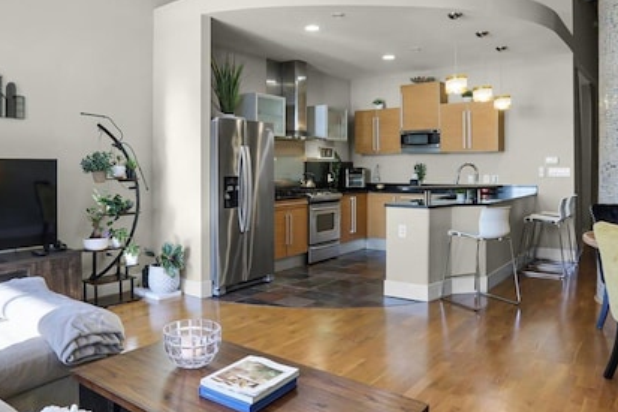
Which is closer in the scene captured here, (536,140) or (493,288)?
(493,288)

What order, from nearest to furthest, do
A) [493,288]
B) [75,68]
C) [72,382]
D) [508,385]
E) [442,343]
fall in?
[72,382]
[508,385]
[442,343]
[75,68]
[493,288]

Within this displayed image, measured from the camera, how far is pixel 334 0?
454 cm

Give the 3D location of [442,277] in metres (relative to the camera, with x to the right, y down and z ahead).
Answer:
(1.29, 0.69, 5.28)

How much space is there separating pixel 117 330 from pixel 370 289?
11.4 feet

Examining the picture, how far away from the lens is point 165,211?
539cm

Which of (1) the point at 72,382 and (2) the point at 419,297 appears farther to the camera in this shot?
(2) the point at 419,297

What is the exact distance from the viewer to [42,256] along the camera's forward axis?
13.3 ft

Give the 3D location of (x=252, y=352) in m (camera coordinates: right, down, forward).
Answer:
(-0.25, 0.62, 2.24)

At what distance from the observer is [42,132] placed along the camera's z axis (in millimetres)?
4496

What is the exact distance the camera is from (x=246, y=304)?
4.86 m

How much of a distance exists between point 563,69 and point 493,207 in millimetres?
3153

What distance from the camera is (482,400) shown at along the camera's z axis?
9.78 feet

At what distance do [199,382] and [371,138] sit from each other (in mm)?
6813

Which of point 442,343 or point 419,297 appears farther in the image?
point 419,297

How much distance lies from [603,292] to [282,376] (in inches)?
159

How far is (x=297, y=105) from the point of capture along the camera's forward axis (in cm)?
710

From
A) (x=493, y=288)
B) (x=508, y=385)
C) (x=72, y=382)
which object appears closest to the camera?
(x=72, y=382)

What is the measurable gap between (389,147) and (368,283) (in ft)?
9.99

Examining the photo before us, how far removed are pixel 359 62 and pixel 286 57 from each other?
1.05 metres

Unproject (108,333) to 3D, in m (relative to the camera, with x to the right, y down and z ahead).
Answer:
(-0.91, 0.58, 2.31)

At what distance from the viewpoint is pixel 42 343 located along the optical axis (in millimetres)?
2208

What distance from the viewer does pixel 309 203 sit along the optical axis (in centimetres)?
675
